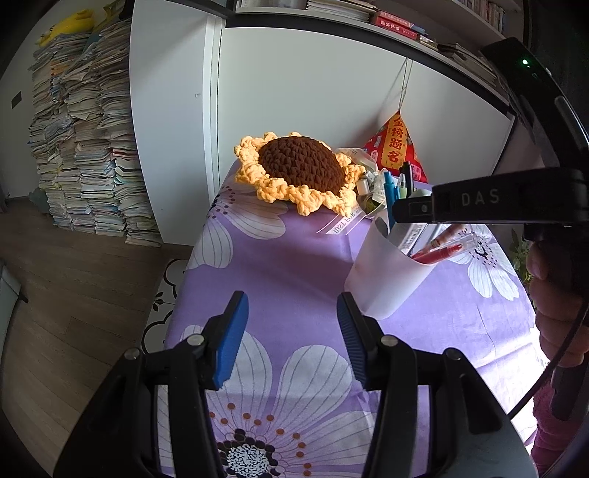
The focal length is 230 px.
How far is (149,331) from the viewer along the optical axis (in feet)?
2.037

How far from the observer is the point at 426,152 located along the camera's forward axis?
24.75 inches

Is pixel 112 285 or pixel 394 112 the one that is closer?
pixel 394 112

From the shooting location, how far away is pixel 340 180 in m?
0.320

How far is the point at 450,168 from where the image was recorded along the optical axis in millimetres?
666

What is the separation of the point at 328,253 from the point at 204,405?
0.239 m

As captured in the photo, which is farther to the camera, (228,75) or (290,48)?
(228,75)

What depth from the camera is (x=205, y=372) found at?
65 millimetres

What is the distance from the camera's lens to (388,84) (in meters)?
0.483

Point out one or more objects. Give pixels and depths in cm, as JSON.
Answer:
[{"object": "purple flowered cloth", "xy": [295, 265], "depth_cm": 25.6}, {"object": "white pen cup", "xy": [383, 272], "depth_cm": 17.6}]

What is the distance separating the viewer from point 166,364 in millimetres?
66

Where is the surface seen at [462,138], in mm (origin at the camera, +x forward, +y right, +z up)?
(573, 589, 360)

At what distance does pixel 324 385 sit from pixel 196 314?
13.4 centimetres

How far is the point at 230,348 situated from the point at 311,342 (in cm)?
12.7

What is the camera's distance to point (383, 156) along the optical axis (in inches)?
20.30

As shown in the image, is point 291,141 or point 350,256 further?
point 291,141

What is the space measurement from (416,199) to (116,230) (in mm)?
1185

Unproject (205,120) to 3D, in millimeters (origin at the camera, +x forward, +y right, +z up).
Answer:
(516, -243, 323)
